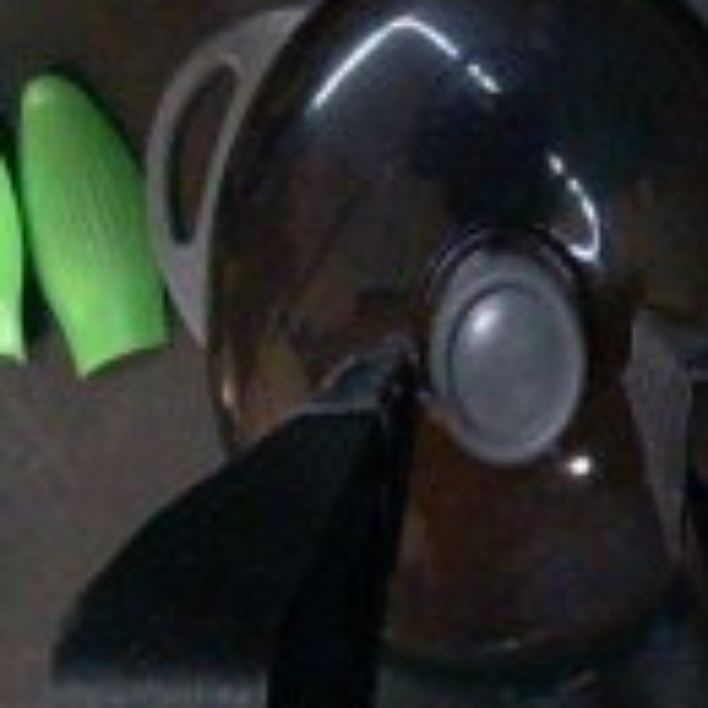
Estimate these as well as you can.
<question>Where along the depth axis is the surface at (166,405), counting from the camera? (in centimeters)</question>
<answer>~24.3 centimeters</answer>
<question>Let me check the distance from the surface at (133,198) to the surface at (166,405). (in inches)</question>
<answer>~1.7 inches</answer>
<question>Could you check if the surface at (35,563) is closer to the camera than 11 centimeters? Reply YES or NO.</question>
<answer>NO</answer>
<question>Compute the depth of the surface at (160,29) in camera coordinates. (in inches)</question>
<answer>~9.3 inches</answer>
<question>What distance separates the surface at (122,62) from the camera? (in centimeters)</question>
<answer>~23.8 centimeters</answer>
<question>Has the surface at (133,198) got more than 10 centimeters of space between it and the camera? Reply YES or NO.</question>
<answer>YES</answer>
